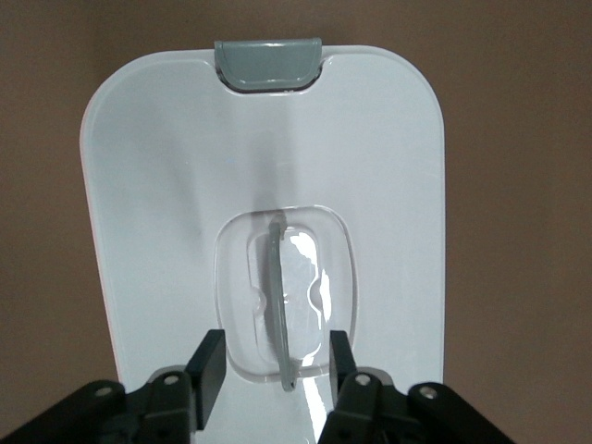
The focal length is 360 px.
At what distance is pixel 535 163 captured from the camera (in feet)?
1.370

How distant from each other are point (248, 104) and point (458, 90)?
0.280 metres

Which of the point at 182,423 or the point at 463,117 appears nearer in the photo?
the point at 182,423

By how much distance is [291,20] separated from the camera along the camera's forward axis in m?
0.364

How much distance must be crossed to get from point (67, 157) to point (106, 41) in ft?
0.402

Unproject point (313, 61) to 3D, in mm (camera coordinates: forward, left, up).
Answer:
(219, -9, 101)

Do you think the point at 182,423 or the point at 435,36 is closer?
the point at 182,423

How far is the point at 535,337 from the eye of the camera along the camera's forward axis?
45.3 centimetres

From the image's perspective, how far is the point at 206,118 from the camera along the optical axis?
0.223m

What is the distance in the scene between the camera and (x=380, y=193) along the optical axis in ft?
0.814

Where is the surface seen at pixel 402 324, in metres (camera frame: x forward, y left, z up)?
(0.272, -0.079, -0.075)

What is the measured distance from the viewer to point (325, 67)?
0.733ft

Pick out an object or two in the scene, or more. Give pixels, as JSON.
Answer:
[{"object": "clear handle", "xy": [280, 301]}]

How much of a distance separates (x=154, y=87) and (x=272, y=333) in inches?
6.98

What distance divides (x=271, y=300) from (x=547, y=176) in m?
0.375

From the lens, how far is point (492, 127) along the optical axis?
1.331 feet

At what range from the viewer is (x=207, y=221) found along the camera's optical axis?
237mm

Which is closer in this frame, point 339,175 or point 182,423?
point 182,423
